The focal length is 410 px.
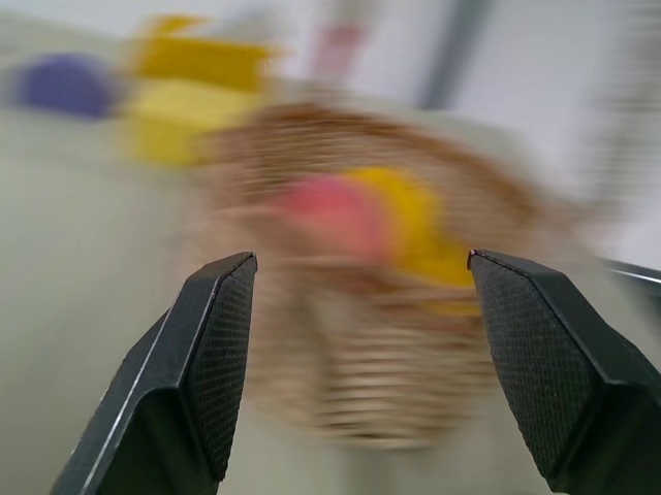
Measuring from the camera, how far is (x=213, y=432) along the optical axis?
68mm

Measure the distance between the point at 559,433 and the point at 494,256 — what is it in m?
0.04

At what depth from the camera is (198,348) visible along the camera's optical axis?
6.4cm

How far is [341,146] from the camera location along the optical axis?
317mm

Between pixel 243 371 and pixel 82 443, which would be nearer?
pixel 82 443

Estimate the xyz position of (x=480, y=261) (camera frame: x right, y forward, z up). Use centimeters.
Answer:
(3.7, 9.9, -0.4)

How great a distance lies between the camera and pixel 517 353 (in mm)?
79

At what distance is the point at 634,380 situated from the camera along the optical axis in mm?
57

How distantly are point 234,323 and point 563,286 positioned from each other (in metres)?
0.06

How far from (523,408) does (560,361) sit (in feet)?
0.06

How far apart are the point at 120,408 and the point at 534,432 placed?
69mm

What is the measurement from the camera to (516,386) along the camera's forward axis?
79 mm

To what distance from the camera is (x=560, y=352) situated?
6.6 centimetres

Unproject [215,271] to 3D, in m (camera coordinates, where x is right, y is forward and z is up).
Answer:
(-0.022, 0.081, -0.005)

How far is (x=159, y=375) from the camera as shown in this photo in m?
0.06

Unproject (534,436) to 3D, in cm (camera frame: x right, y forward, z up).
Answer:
(3.8, 7.3, -3.4)

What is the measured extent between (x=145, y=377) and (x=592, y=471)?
0.226 feet

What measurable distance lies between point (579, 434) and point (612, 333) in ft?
0.06

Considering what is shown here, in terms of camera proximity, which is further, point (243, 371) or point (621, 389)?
point (243, 371)

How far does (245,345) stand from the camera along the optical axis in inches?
3.53
